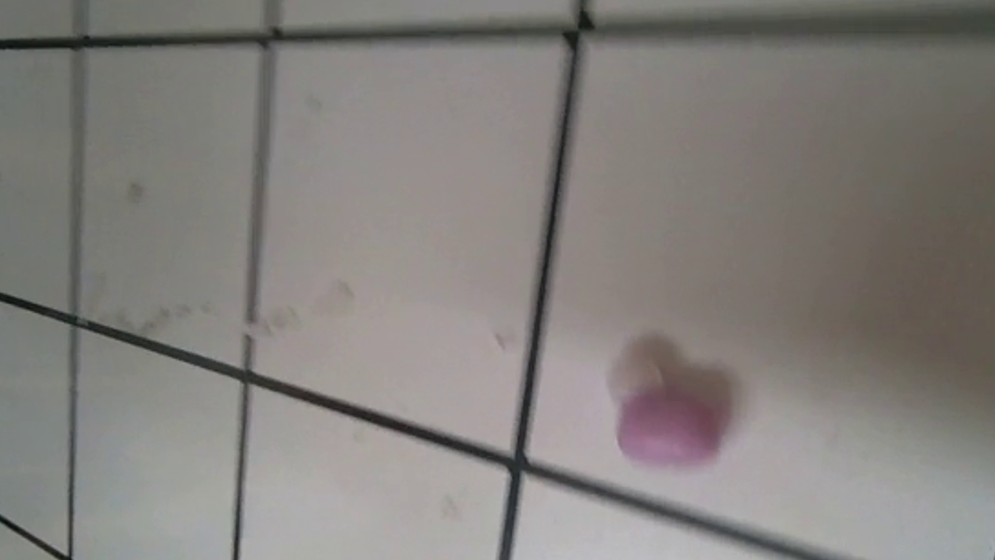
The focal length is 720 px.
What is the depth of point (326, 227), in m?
0.202
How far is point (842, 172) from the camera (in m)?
0.134
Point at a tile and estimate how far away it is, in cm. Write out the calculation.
Pixel: (401, 238)
Opposite edges: (381, 409), (421, 47)
Size in pixels = √((421 − 381)² + (409 − 47)²) = 364 px
Real size ≈ 9.4 cm
Distance from the camera = focal length × real size ÷ size in pixels = 720 × 9.4 ÷ 364 = 18.6 cm
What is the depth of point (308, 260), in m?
0.207
